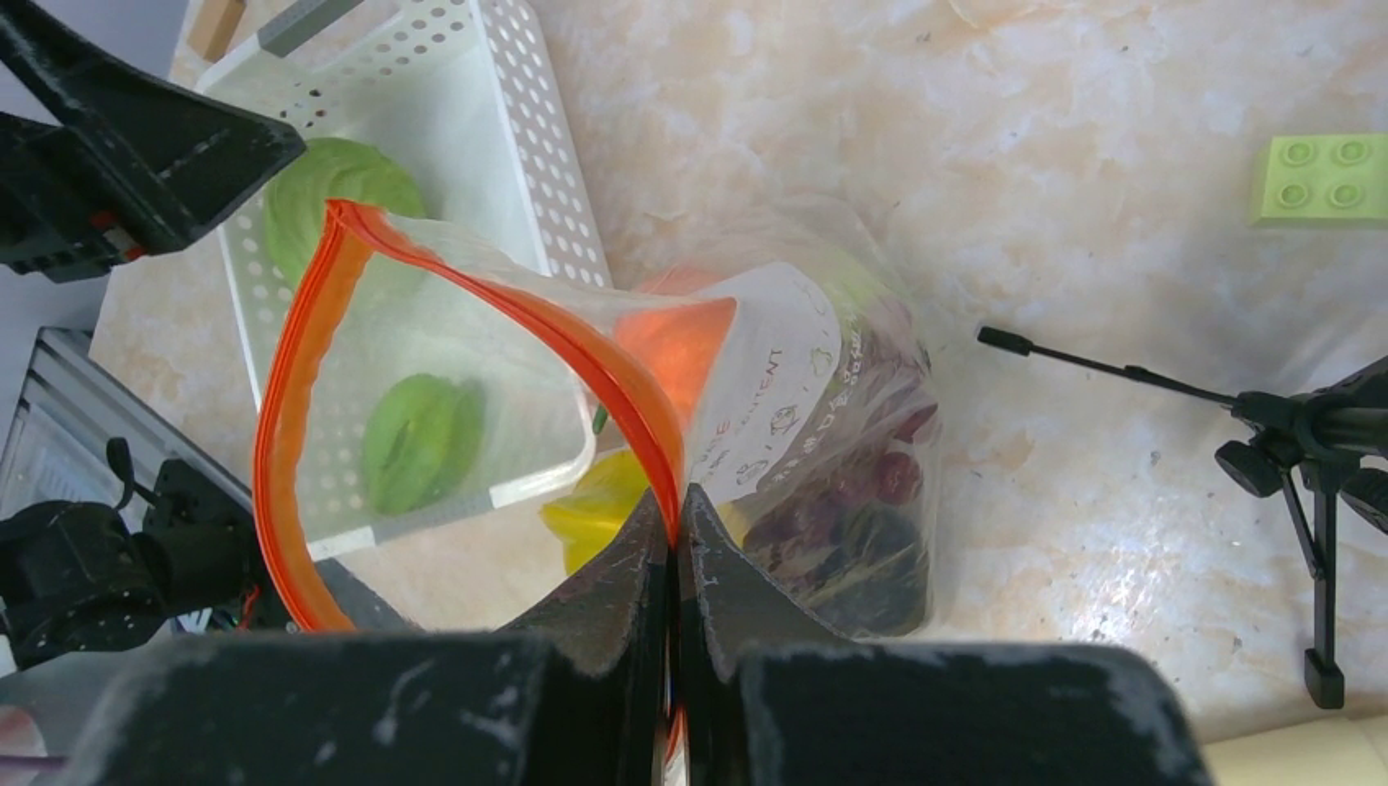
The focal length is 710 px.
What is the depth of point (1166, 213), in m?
0.305
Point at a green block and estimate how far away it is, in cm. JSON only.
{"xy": [1323, 172], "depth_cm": 26.9}
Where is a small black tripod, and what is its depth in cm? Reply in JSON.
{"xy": [1318, 429], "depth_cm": 22.9}
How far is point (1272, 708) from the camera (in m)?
0.293
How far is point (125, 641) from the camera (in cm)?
42.9
